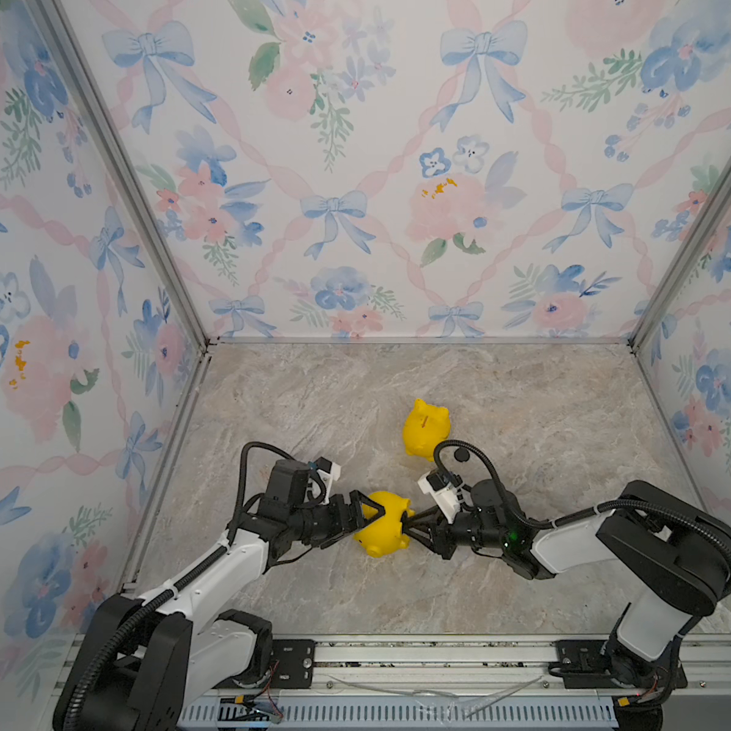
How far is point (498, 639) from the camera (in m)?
0.796
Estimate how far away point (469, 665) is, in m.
0.772
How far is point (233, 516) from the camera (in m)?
0.611
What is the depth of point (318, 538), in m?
0.762
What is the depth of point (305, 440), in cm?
103.9
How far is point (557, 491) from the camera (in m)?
0.960
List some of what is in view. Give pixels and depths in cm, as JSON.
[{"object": "aluminium base rail", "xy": [413, 674], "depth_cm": 75.2}]
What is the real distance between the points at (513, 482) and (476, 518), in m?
0.224
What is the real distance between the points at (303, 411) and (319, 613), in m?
0.450
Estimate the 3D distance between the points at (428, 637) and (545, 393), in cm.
62.2
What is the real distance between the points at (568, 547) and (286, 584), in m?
0.511
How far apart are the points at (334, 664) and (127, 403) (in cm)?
64.0
